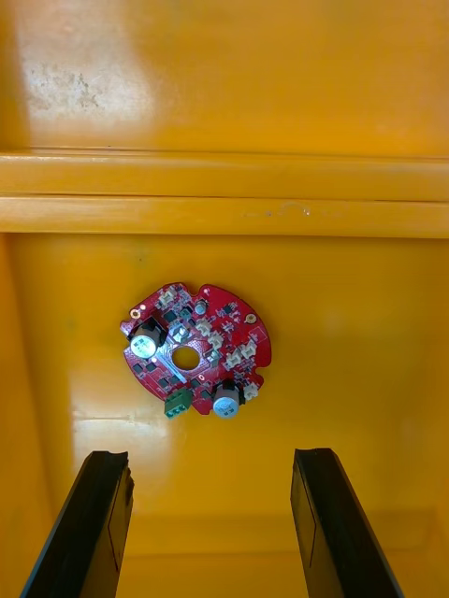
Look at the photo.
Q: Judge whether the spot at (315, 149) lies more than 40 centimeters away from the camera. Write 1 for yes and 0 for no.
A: 0
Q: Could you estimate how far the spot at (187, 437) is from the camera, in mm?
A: 260
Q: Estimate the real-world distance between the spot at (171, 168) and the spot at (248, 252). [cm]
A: 8.7
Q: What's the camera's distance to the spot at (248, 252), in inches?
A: 8.6
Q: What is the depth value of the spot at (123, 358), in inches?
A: 9.4
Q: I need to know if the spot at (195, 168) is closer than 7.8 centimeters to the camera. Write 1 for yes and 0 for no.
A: 0
